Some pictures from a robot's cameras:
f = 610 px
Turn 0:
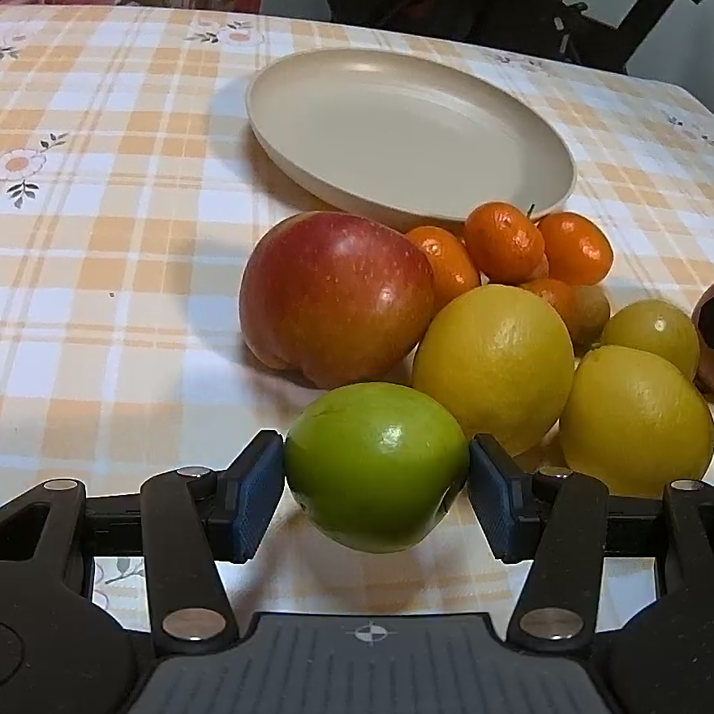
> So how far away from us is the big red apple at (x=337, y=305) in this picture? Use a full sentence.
From the viewpoint of this photo, the big red apple at (x=337, y=305) is 19.1 cm away.
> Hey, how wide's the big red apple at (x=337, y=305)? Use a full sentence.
The breadth of the big red apple at (x=337, y=305) is about 6.4 cm.
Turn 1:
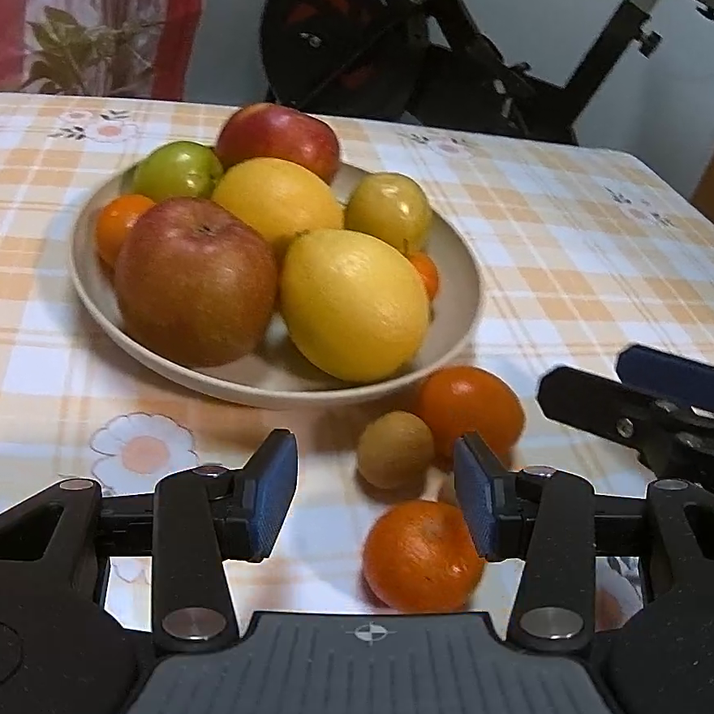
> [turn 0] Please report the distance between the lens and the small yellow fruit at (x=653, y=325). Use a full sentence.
Seen from the camera, the small yellow fruit at (x=653, y=325) lies at a depth of 22.9 cm.
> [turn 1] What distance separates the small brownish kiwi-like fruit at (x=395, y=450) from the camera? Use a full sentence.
The small brownish kiwi-like fruit at (x=395, y=450) appears at a camera distance of 20.7 cm.
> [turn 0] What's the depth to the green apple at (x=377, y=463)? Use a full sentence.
Relative to the camera, the green apple at (x=377, y=463) sits at a depth of 12.9 cm.
